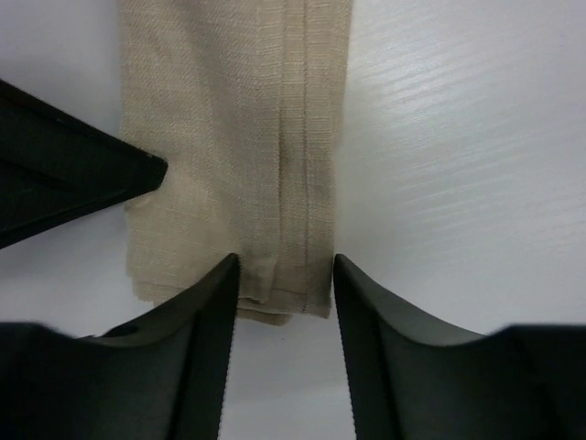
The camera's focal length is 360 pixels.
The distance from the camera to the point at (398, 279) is 159 mm.
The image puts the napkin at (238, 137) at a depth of 135 mm.
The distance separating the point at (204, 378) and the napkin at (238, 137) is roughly 84 mm.
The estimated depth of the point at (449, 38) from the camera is 132 mm.
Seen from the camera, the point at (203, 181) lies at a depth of 147 mm.
